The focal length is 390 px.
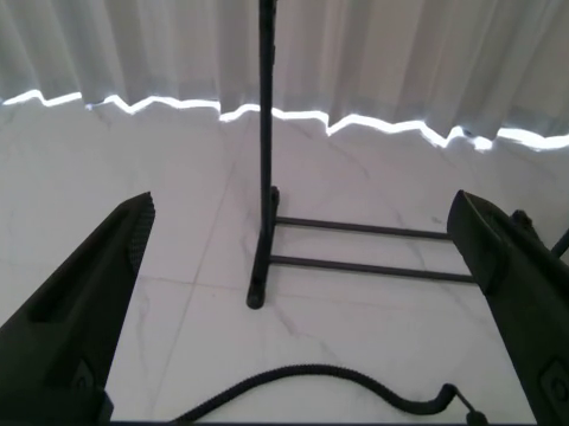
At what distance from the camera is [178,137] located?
1343 mm

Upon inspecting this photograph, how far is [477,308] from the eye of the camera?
923mm

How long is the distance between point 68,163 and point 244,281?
2.436 ft

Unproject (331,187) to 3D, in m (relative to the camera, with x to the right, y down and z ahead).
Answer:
(0.145, -0.079, 1.206)

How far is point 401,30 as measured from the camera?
1248 millimetres

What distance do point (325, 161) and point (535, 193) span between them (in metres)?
0.680

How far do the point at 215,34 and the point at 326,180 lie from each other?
604 millimetres

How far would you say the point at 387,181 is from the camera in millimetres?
1243

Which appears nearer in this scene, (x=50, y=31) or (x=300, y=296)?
(x=300, y=296)

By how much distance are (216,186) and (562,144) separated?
1.282m

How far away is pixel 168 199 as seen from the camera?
3.692ft

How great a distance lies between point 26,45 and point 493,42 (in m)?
1.585

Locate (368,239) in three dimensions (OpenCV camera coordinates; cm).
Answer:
(22.8, 7.3, 106.0)

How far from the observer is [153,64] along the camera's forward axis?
4.567 feet

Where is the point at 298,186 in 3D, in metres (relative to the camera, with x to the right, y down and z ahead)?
(0.042, -0.083, 1.201)

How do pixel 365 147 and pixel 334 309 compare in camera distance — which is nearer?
pixel 334 309

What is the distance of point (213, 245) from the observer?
1012 millimetres

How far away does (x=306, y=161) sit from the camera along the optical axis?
129.1 cm

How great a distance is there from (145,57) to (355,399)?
1.295 m

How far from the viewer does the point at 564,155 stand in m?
1.425

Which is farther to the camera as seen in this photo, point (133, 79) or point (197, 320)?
point (133, 79)
